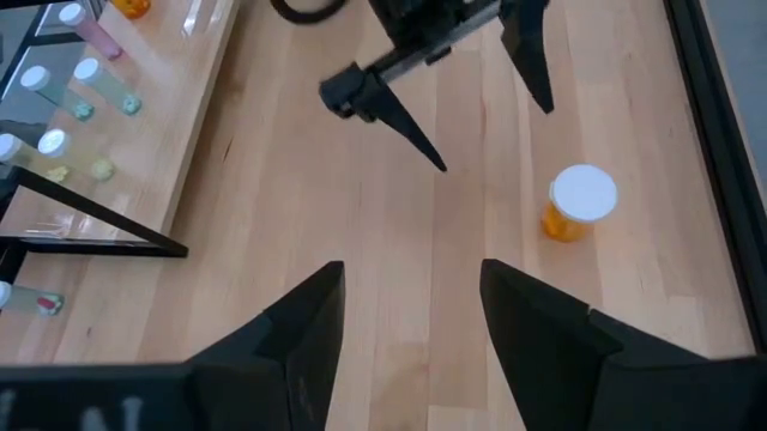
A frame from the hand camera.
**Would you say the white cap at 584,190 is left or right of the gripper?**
Right, I think.

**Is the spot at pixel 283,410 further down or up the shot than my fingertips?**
The spot at pixel 283,410 is further down in the shot.

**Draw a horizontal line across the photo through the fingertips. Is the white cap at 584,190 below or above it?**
The white cap at 584,190 appears above the fingertips in the photo.

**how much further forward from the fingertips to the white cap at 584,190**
0.182 m forward.

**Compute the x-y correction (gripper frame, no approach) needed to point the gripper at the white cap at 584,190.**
The gripper should go 0.140 m right and 0.030 m down.

